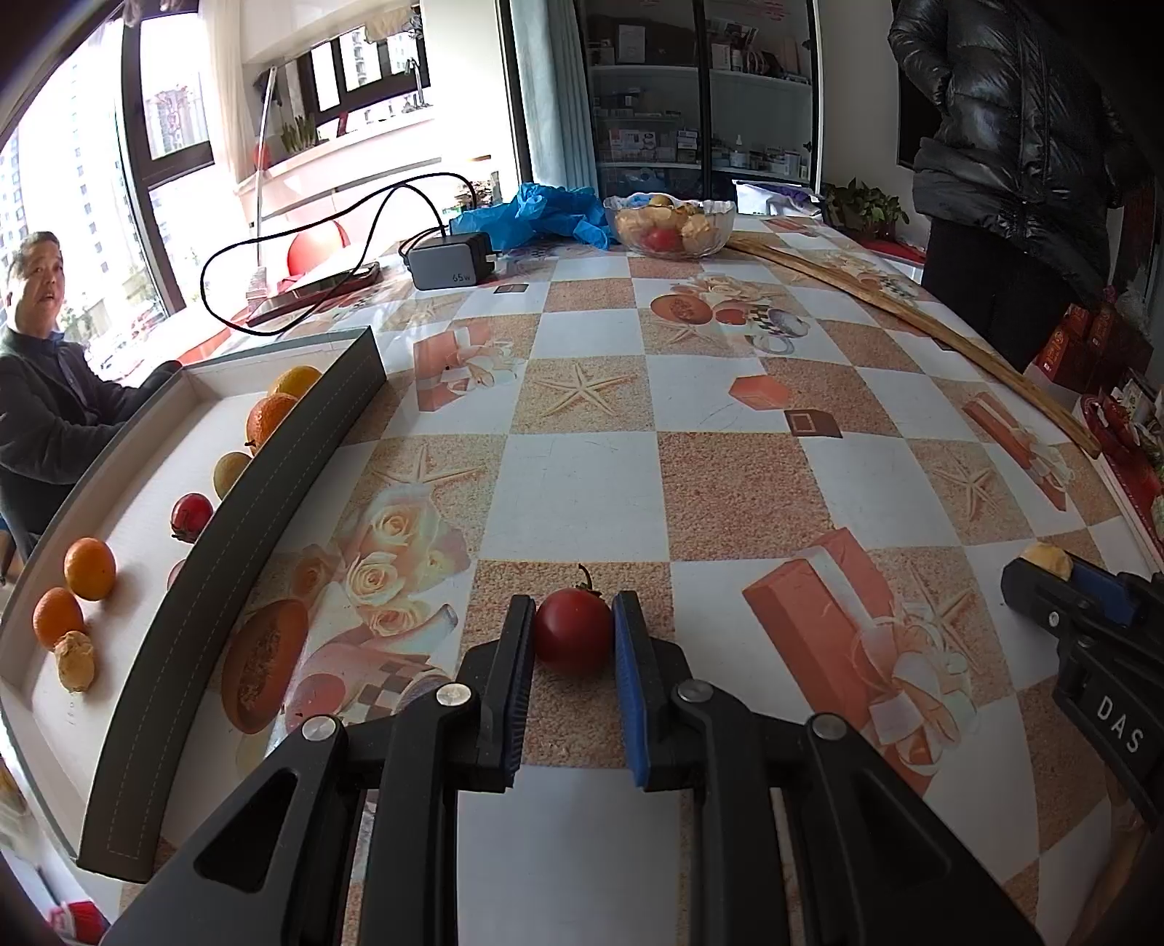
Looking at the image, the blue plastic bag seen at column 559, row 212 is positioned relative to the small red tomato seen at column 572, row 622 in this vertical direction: up.
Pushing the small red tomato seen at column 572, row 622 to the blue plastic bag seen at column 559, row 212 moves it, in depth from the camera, farther
